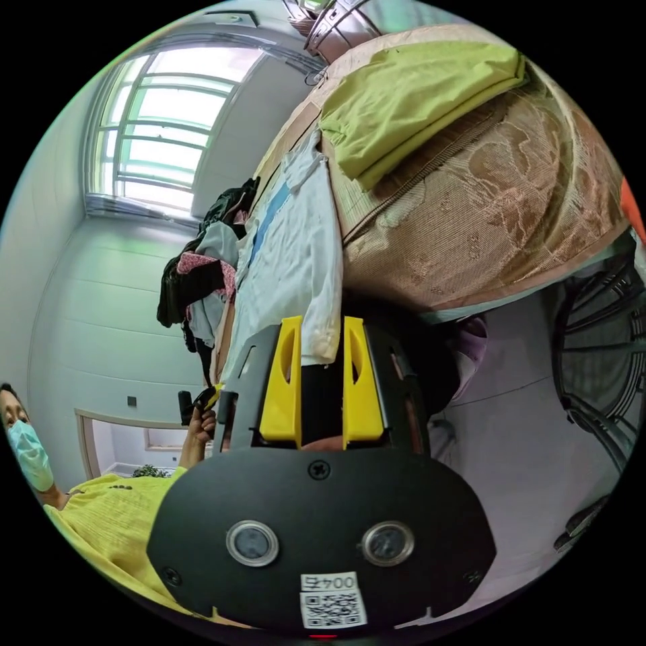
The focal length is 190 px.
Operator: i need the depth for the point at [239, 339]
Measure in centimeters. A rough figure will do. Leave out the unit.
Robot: 55
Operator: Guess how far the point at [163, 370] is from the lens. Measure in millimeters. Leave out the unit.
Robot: 1725
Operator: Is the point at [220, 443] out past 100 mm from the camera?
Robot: no
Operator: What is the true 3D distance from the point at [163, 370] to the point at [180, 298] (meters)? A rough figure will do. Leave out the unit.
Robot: 1.53
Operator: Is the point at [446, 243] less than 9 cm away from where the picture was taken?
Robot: no
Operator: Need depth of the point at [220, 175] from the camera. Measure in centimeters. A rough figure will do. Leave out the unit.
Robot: 175
